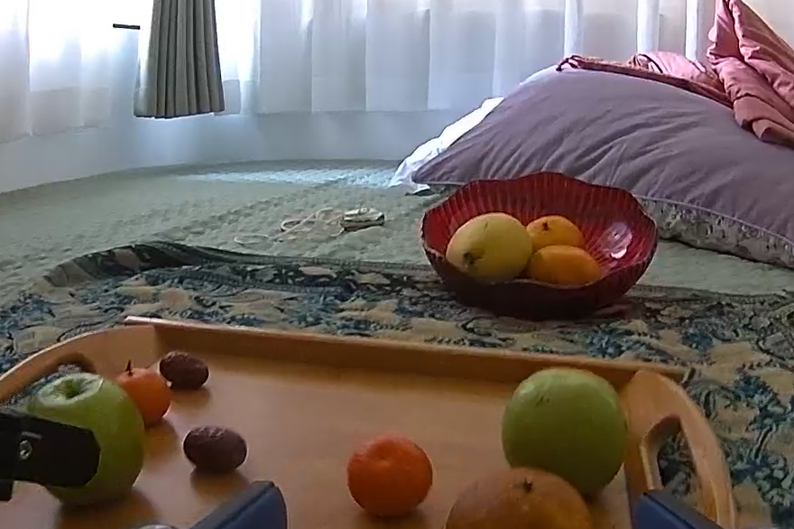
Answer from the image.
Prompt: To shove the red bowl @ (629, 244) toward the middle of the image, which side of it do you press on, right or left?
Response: right

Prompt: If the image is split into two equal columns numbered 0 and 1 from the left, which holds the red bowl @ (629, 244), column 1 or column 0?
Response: column 1

